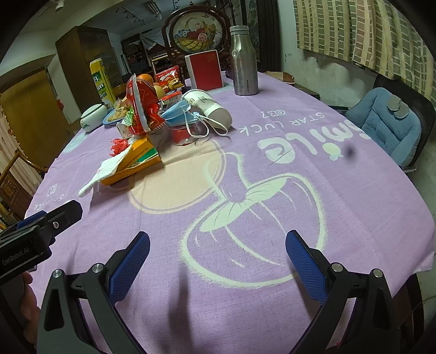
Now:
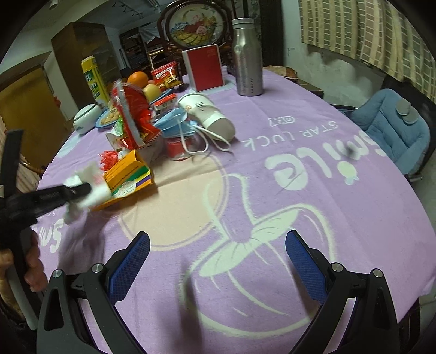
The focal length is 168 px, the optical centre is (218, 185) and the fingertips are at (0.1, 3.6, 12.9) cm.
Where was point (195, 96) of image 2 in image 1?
[198, 92]
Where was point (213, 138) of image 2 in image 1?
[213, 126]
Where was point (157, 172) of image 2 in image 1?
[164, 155]
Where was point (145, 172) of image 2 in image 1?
[154, 153]
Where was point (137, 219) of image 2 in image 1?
[144, 191]
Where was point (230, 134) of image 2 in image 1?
[227, 123]
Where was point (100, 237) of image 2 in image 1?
[108, 209]
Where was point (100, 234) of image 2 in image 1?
[107, 207]
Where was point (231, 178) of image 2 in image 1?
[228, 155]
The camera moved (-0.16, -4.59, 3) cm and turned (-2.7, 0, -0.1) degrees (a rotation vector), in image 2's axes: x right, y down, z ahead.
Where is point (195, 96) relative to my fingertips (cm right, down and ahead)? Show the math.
Match in image 1: (198, 92)
Lens distortion: too large to triangulate
Depth ≈ 24.4 cm
Right of the camera ≈ -3.7 cm
Down from the camera ≈ -14.4 cm
From the fingertips = (right, down, depth) − fingertips = (-3.7, -14.4, 24.4) − (0.1, 3.6, 12.9) = (-3.8, -18.0, 11.5) cm
Between the fingers? no
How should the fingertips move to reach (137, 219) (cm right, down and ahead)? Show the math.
Match in image 1: (144, 191)
Lens distortion: too large to triangulate
Depth ≈ 19.5 cm
Right of the camera ≈ -10.4 cm
Down from the camera ≈ 4.4 cm
From the fingertips = (right, down, depth) − fingertips = (-10.4, 4.4, 19.5) − (0.1, 3.6, 12.9) = (-10.5, 0.8, 6.6) cm
Between the fingers? no
